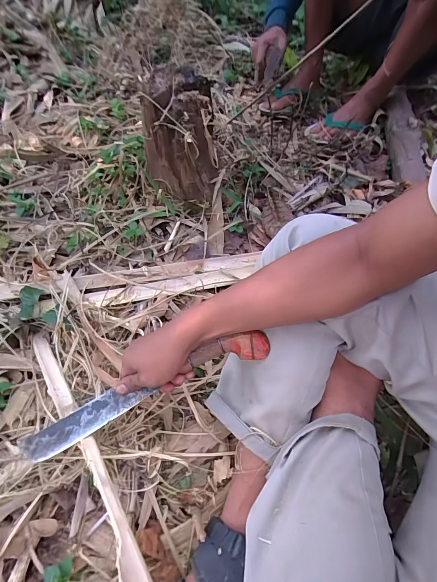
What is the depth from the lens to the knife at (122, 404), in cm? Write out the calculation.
Edges: (20, 451), (265, 336)
True size across the view ≈ 35.3 cm
Size in pixels = √((265 − 20)² + (451 − 336)²) = 271 px
Focal length ≈ 300 px
Distance from the camera = focal length × true size ÷ size in pixels = 300 × 35.3 ÷ 271 = 39.1 cm
